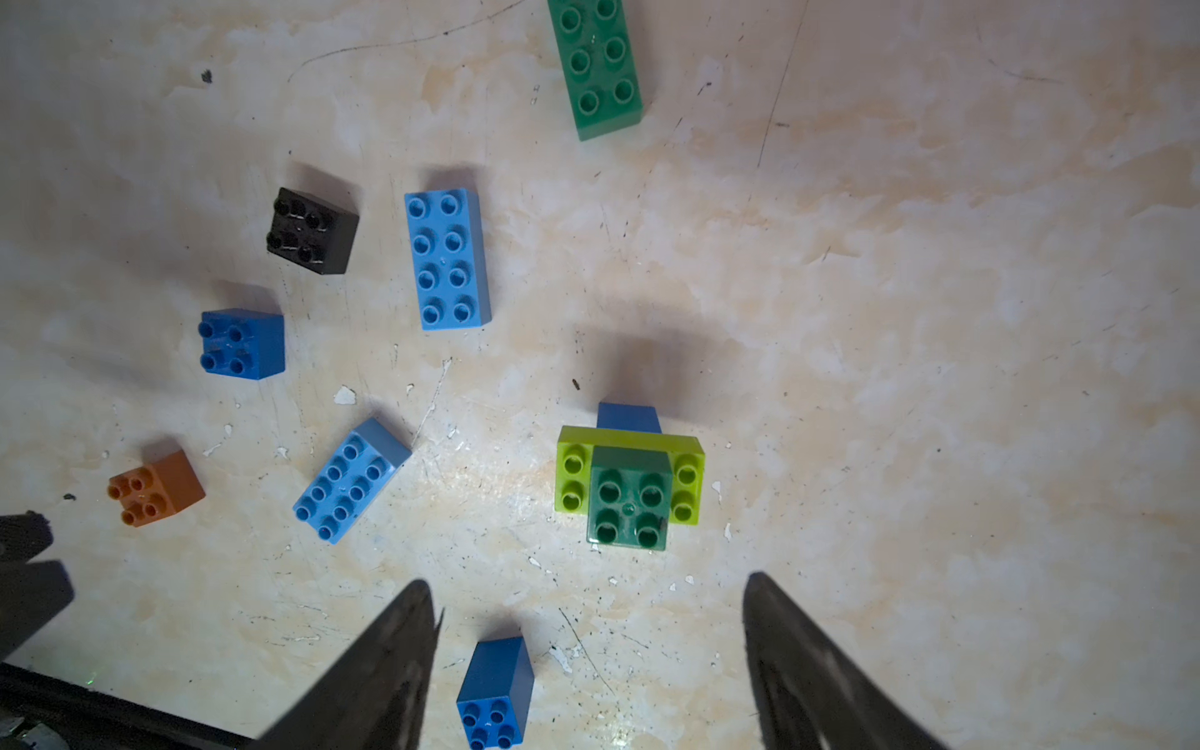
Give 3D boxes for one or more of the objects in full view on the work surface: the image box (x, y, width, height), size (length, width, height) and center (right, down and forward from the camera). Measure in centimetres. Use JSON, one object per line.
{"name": "black toy brick", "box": [266, 188, 93, 87], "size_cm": [3.3, 3.2, 2.4], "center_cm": [-14.9, -6.9, 21.4]}
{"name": "blue toy brick", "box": [198, 309, 87, 71], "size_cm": [3.3, 3.2, 2.4], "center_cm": [-19.8, -1.7, 22.7]}
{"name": "blue toy brick", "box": [292, 418, 119, 126], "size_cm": [6.9, 3.1, 2.4], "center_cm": [-14.1, 5.6, 24.2]}

